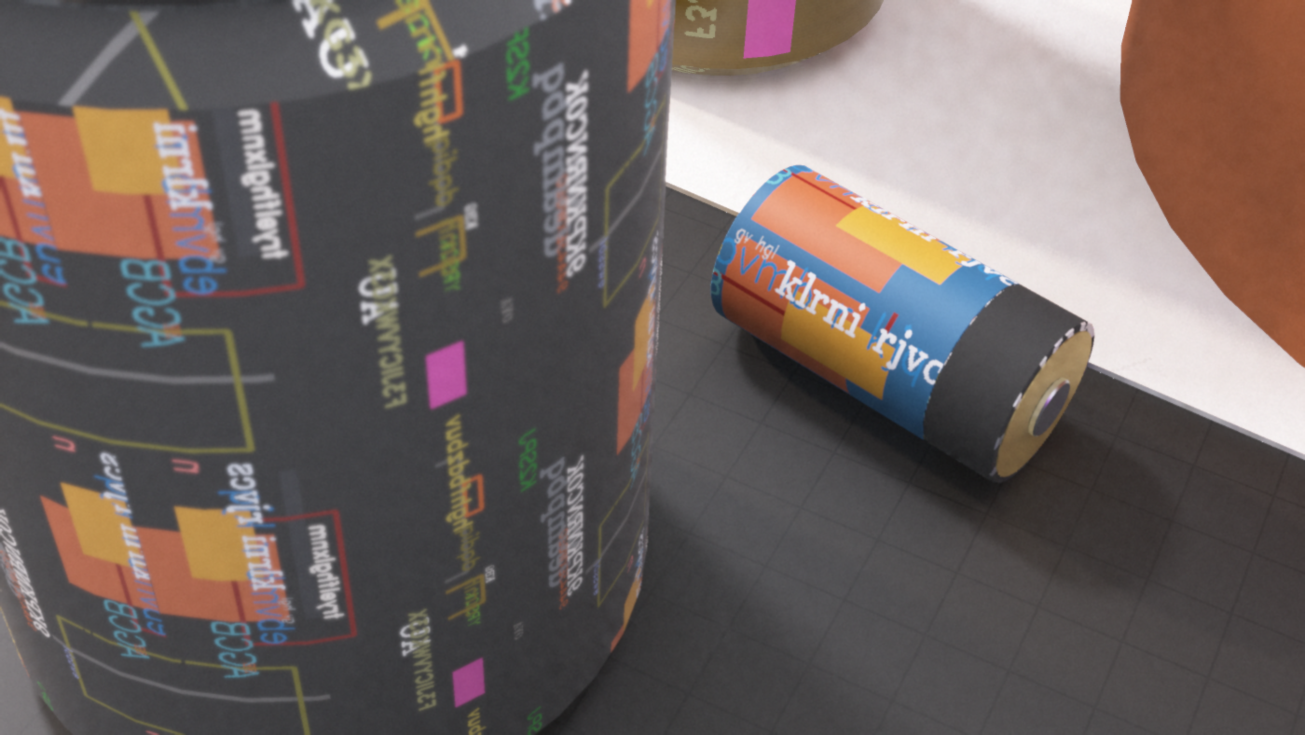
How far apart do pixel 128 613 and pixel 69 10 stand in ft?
0.239

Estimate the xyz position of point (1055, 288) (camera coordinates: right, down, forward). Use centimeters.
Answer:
(6.4, -1.3, 28.2)

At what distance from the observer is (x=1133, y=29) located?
1.022 feet

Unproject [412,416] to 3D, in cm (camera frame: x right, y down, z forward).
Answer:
(-2.2, 0.5, 16.4)

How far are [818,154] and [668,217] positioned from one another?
30mm

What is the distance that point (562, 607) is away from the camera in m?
0.203

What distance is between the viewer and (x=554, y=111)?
0.494 ft

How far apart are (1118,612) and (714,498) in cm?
5.7

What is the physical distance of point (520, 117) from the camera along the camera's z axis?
0.148 m

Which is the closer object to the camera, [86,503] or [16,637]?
[86,503]

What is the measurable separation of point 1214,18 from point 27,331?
18.7 centimetres

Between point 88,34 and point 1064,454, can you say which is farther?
point 1064,454

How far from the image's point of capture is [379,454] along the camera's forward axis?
166mm

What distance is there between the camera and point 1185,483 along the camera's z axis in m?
0.256

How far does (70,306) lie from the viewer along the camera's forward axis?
0.149m

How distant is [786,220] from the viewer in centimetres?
25.5

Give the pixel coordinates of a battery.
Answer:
(901, 320)

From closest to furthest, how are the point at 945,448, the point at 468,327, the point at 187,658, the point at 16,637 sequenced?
the point at 468,327 < the point at 187,658 < the point at 16,637 < the point at 945,448
